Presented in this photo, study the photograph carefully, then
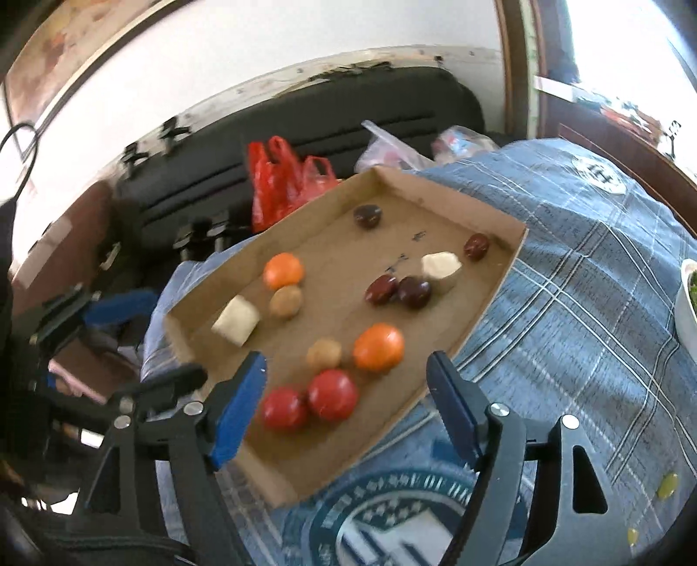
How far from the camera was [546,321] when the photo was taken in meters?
0.180

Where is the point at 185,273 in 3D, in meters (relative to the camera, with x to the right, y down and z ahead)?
(-0.228, -0.020, 0.334)

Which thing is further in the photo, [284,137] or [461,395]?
[284,137]

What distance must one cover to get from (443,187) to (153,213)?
126.7cm

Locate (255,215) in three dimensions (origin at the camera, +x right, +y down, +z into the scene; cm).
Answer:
(-33.4, -26.9, 94.1)

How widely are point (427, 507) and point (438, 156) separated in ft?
3.294

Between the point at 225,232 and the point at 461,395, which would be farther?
the point at 225,232

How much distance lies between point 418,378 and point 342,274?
0.394 feet

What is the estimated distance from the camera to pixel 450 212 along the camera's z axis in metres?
0.272

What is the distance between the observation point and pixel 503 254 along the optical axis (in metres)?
0.233

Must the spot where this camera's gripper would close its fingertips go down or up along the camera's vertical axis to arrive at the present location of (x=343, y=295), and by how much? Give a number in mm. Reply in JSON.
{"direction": "up", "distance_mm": 29}

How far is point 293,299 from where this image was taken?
0.723ft

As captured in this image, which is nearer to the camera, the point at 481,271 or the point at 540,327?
the point at 540,327

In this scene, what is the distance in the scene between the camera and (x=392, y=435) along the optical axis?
15.7 centimetres

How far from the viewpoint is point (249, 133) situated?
907 mm

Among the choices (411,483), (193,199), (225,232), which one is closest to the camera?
(411,483)

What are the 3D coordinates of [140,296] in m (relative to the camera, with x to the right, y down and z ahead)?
(-0.142, 0.007, 0.147)

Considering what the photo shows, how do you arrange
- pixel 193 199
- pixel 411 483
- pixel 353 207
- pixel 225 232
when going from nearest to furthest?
pixel 411 483 → pixel 353 207 → pixel 225 232 → pixel 193 199

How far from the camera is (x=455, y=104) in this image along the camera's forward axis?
2.877 ft

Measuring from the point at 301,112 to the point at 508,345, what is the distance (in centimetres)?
107.1

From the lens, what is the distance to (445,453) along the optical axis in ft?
0.460

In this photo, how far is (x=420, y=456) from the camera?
14.3 cm

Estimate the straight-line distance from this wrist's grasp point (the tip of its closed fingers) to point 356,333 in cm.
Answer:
8.1

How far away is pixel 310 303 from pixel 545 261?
236mm

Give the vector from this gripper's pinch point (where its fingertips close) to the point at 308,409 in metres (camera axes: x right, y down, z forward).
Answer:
(-0.025, 0.043, 0.033)

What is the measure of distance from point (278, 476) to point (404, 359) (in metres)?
0.124

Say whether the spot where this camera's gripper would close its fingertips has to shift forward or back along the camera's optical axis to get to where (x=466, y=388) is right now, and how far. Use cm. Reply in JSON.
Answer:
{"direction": "back", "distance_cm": 4.5}
